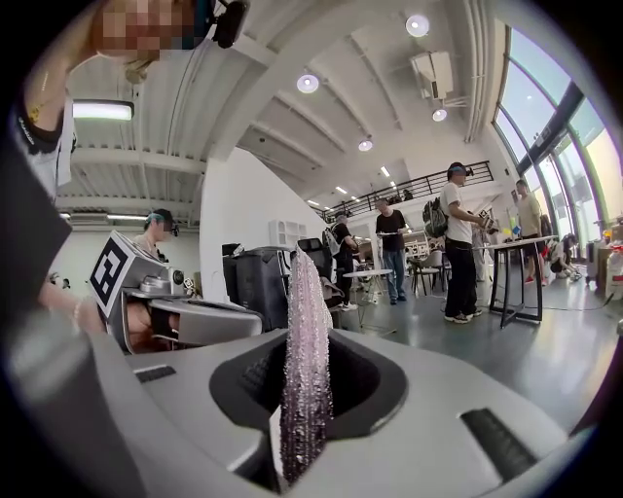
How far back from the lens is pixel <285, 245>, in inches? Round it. 126 in
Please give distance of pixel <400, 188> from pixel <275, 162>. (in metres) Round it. 5.12 m
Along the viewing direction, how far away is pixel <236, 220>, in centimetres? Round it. 246 cm
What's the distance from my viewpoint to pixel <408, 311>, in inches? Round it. 67 in
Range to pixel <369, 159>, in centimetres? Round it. 516 cm
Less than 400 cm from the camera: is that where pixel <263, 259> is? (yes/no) yes
